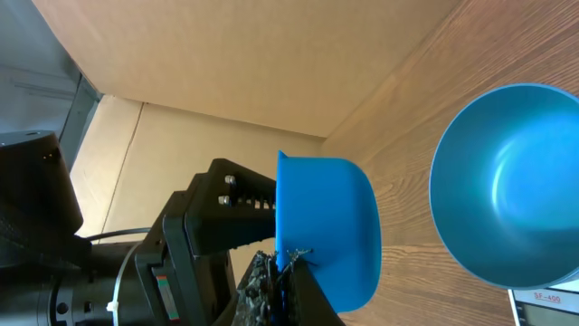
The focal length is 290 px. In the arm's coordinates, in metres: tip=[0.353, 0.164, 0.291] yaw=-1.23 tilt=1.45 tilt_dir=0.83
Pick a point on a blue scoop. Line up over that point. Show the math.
Blue scoop: at (327, 209)
Spot straight below the gripper: (339, 273)
Offset right in the image ≈ 0.007 m (measured parallel to the ground, though from here the point appears left of the landing spot)
Offset up in the image ≈ 0.020 m
Image right, in the arm's axes = (cos(yaw), sin(yaw)) = (cos(-1.23), sin(-1.23)) = (0.334, -0.942)
Image up, in the arm's axes = (-sin(yaw), cos(yaw)) = (0.942, 0.334)
Move = offset right · image right + offset up · image up = 0.007 · (0.334, -0.942) + 0.020 · (0.942, 0.334) = (0.021, 0.000) m
Goal = tip + move = (0.353, 0.164) + (0.021, 0.000) = (0.374, 0.164) m
Length of the move = √(0.021² + 0.000²) = 0.021 m
Lined up to begin with (within 0.02 m)? 0.021 ≥ 0.02, so no
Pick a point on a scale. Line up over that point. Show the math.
Scale: at (545, 307)
Spot straight below the gripper: (339, 273)
Offset right in the image ≈ -0.133 m (measured parallel to the ground, though from here the point appears right of the landing spot)
Offset up in the image ≈ 0.026 m (measured parallel to the ground, though from here the point appears below the landing spot)
Image right, in the arm's axes = (cos(yaw), sin(yaw)) = (cos(-1.23), sin(-1.23)) = (0.334, -0.942)
Image up, in the arm's axes = (-sin(yaw), cos(yaw)) = (0.942, 0.334)
Move = offset right · image right + offset up · image up = -0.133 · (0.334, -0.942) + 0.026 · (0.942, 0.334) = (-0.020, 0.134) m
Goal = tip + move = (0.353, 0.164) + (-0.020, 0.134) = (0.333, 0.298) m
Length of the move = √((-0.020)² + 0.134²) = 0.135 m
Lined up to begin with (within 0.02 m)? 0.135 ≥ 0.02, so no
